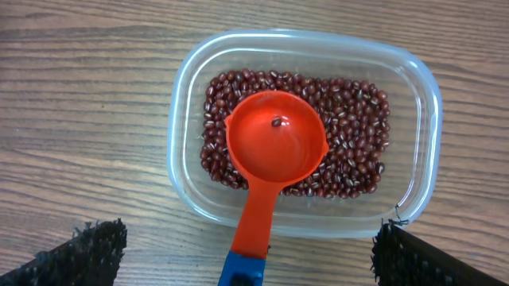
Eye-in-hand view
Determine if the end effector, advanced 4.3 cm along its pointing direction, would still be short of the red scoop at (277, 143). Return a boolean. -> True
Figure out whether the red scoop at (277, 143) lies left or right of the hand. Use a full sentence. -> The red scoop at (277, 143) is positioned to the gripper's right.
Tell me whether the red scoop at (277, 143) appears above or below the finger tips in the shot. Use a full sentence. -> The red scoop at (277, 143) appears above the finger tips in the shot.
